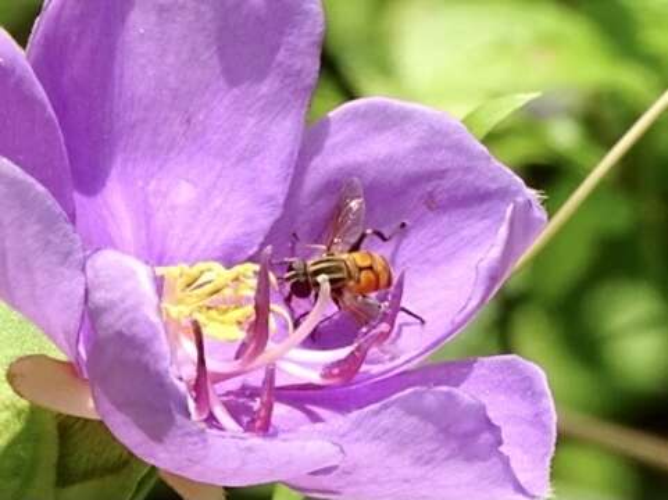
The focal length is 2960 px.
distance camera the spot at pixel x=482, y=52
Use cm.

Roughly 44.6 cm from the viewpoint.

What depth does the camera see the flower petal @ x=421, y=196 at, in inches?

12.1 in.

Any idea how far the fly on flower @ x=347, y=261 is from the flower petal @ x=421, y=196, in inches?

It comes to 0.5 in.

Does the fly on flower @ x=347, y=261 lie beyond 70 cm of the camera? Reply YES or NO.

NO

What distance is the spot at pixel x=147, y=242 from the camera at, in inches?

12.0 in, roughly.

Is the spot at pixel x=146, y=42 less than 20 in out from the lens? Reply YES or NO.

YES

